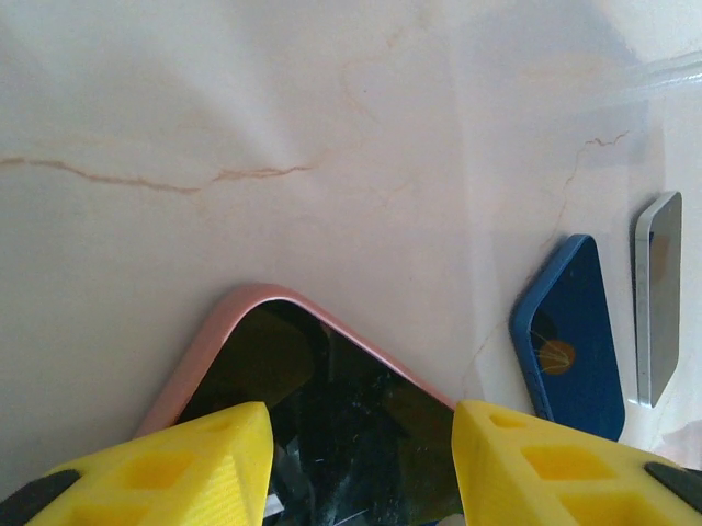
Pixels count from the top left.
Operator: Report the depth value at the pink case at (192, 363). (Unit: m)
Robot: Approx. 0.091 metres
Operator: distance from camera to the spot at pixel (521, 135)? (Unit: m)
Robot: Approx. 0.177 metres
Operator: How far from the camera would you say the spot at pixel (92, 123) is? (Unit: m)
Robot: Approx. 0.079 metres
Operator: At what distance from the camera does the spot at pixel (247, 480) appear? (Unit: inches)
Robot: Approx. 3.1 inches
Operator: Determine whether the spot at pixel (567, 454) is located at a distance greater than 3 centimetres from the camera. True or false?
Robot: True
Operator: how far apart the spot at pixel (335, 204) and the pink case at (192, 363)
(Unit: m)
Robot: Approx. 0.054 metres
